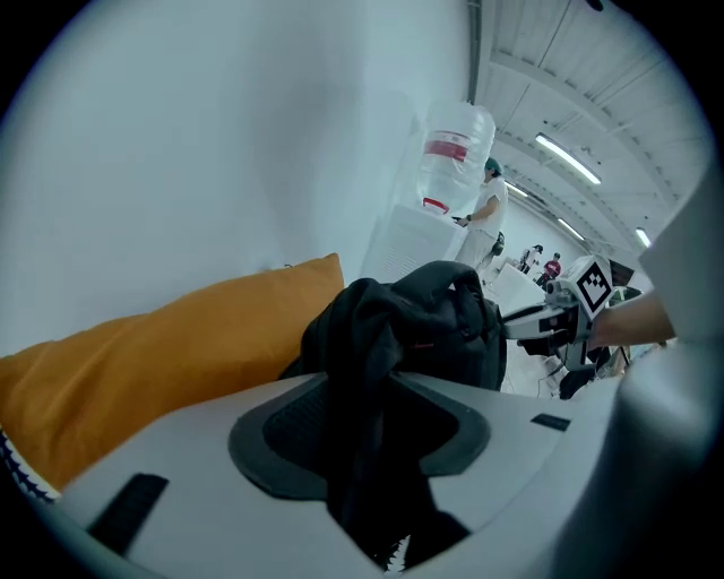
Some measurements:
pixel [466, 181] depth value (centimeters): 53.4
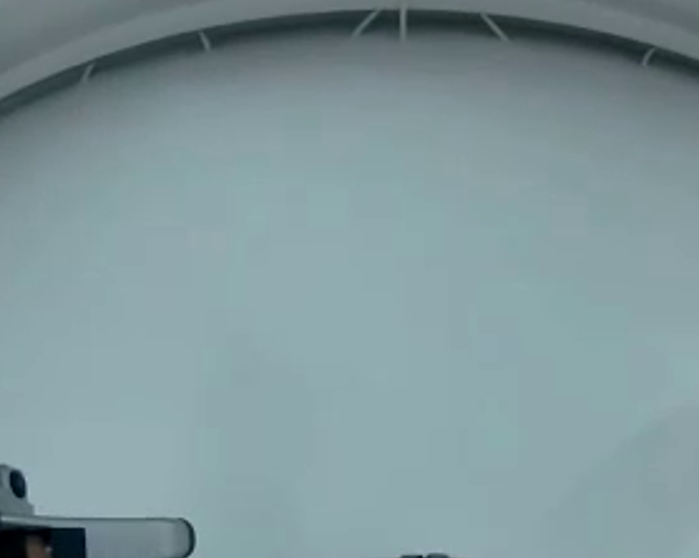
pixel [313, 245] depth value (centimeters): 95.9
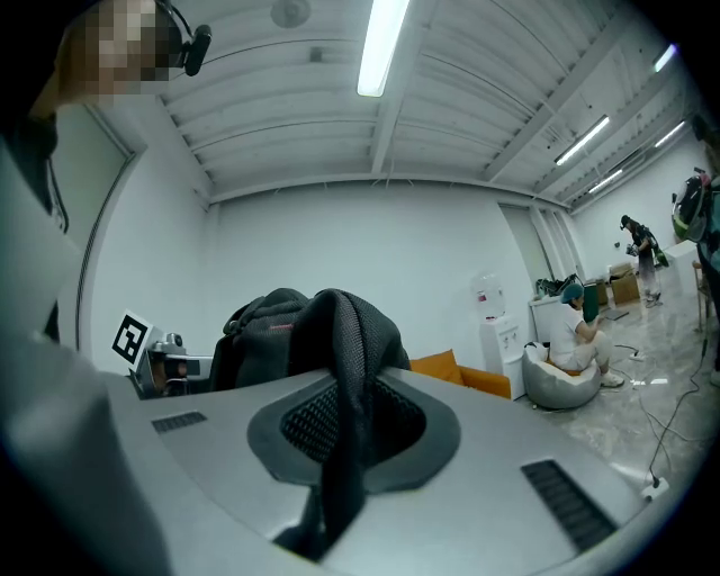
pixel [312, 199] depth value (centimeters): 180.9
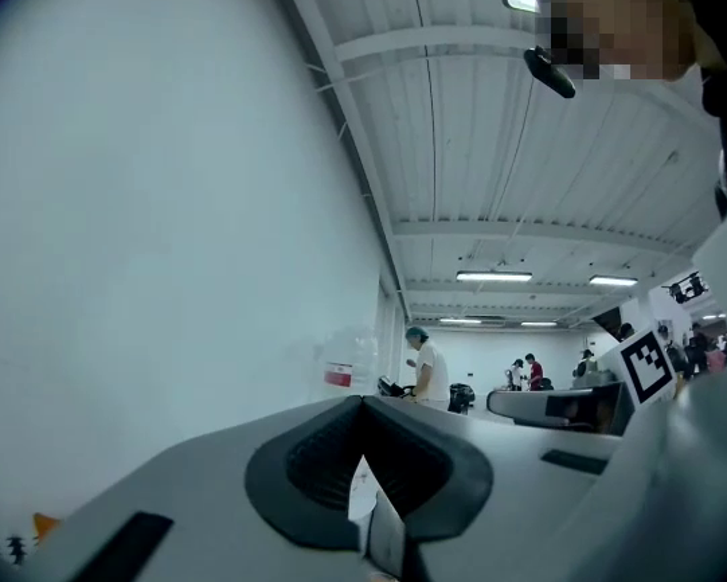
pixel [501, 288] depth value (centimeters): 359.9
